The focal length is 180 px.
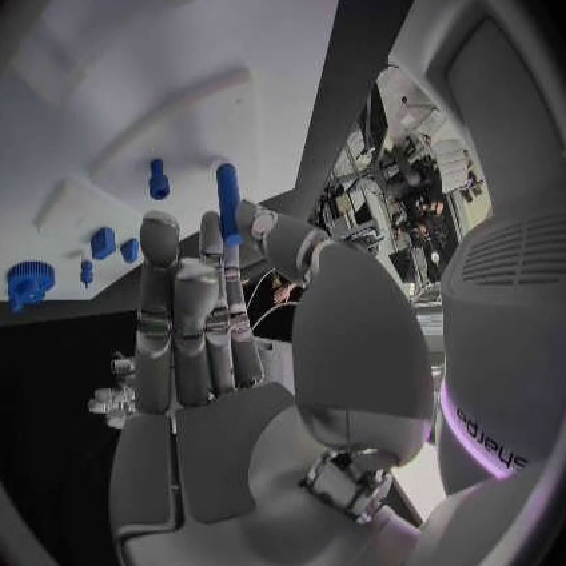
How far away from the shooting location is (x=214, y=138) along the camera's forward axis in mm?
104

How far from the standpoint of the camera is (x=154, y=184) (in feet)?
0.285

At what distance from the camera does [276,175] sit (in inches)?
7.59

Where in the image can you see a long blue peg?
(228, 202)

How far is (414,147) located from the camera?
1756 millimetres

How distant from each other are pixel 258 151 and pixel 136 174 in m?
0.100

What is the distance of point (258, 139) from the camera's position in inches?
5.02

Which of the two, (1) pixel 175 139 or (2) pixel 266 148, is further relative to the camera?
(2) pixel 266 148

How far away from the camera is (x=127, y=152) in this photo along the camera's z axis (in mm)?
72

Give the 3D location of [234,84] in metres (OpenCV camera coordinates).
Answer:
(-0.026, -0.091, 0.076)

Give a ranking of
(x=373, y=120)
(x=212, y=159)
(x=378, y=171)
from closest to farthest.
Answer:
(x=212, y=159), (x=373, y=120), (x=378, y=171)

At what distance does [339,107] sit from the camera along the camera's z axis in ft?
0.419

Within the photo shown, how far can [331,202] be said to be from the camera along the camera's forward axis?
52.06 inches

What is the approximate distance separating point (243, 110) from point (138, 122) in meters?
0.066

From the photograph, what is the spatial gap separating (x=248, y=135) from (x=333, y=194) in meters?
1.331

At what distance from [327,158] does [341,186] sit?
1.178 meters

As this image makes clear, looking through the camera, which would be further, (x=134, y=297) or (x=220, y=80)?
(x=134, y=297)

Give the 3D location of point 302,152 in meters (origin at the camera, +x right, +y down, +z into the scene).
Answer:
(0.022, -0.111, 0.172)
